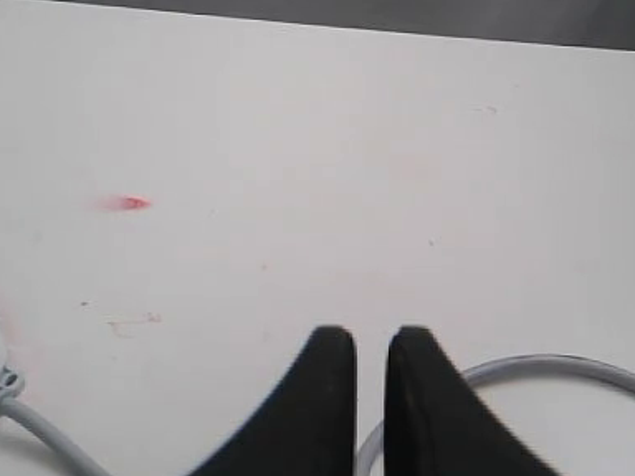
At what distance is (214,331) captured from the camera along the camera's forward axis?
15.16 inches

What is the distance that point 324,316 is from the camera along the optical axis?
1.290ft

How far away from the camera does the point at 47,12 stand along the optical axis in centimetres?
70.0

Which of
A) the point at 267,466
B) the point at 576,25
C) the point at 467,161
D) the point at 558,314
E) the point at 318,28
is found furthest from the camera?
the point at 576,25

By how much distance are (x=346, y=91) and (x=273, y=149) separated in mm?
96

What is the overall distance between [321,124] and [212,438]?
0.264 meters

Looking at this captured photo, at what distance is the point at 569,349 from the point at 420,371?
0.968ft

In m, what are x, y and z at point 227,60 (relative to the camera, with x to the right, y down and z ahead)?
(-0.069, -0.137, 0.626)

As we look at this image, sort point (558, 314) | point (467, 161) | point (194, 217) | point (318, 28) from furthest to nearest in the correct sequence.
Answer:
point (318, 28)
point (467, 161)
point (194, 217)
point (558, 314)

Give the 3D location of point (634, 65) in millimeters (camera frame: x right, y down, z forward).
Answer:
(248, -136, 625)

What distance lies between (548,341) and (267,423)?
0.313m

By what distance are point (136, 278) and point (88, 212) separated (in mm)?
69

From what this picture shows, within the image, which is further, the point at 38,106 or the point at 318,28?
the point at 318,28

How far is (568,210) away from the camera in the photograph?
0.464 meters

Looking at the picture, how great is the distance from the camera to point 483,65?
62.2 centimetres

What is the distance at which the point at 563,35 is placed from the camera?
46.05 inches

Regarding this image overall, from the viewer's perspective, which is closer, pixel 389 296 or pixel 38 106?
pixel 389 296

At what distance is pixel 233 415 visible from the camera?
0.345 metres

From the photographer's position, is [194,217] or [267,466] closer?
[267,466]

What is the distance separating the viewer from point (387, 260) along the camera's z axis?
16.84 inches

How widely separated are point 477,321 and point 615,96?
10.87 inches

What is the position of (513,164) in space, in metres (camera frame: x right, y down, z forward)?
(0.123, -0.046, 0.504)

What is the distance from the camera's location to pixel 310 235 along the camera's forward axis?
0.445m
